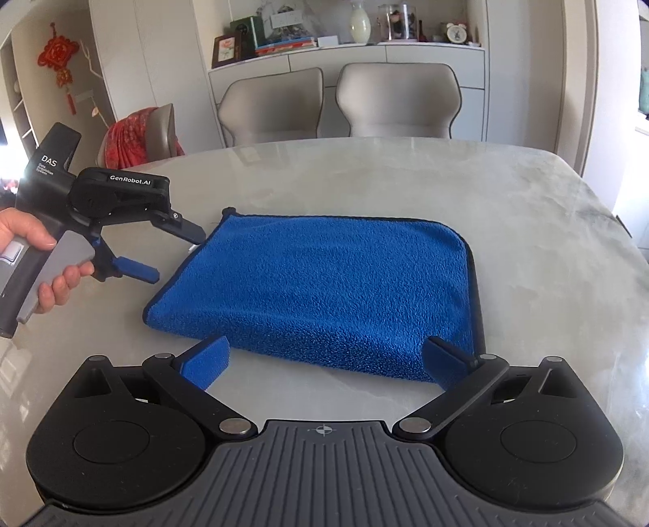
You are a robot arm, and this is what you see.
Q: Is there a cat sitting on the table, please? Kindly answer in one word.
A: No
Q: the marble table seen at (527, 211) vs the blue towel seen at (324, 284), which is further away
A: the marble table
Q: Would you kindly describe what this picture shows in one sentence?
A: A folded blue cloth with dark edging lies on a pale marbled table between gripper parts, with a hand holding another gripper on the left and chairs and white cabinets behind.
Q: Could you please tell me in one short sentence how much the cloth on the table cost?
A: I'm afraid I can't tell its price from the photo.
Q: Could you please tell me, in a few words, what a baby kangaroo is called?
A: A joey
